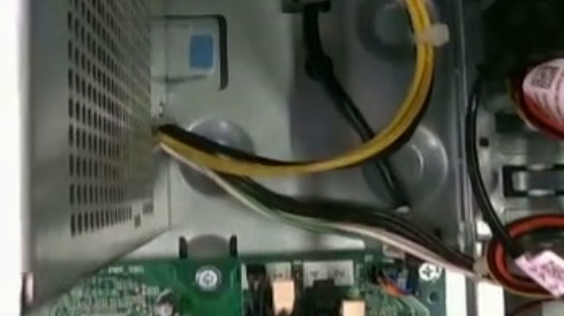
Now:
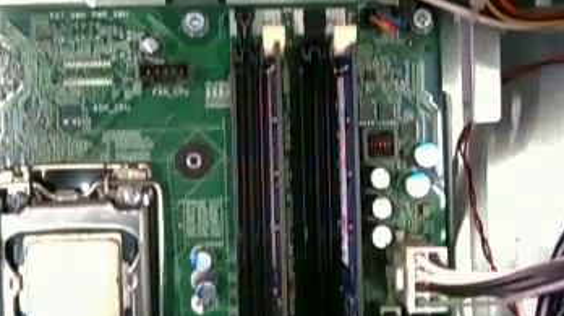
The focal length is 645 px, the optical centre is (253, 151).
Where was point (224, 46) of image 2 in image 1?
[236, 299]
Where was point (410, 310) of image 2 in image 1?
out of view
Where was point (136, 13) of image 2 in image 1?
[151, 268]
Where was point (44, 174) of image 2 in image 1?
out of view
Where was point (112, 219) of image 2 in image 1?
out of view
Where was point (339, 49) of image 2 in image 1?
out of view
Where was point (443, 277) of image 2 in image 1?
out of view
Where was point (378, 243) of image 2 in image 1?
out of view
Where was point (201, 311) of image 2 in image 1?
out of view
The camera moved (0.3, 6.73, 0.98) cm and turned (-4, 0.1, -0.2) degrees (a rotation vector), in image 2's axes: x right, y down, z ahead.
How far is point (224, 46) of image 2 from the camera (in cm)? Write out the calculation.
Same point in image 1: (236, 299)
Lens distortion: small
Corrected for the turn = (236, 299) rotated by (4, -0.1, 0.2) degrees = (235, 252)
Shift in y = 252 - 46 = 206 px
Pixels from centre = 252 - 151 = 101 px
Depth = (focal length * move down - pixels from centre * move ahead) / shift = (645 * 6.73 - 101 * 0.98) / 206 = (4340.85 - 98.98) / 206 = 4241.87 / 206 = 20.6 cm
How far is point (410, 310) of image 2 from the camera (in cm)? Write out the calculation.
Same point in image 1: out of view, so can't triangulate
Depth by eye ≈ 18.5 cm
